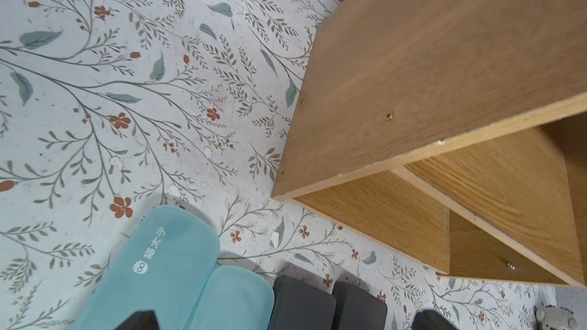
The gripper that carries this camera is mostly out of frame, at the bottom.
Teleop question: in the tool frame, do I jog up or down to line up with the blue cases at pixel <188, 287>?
down
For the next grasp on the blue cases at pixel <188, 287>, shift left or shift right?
left
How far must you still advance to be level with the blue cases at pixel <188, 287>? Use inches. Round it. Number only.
5
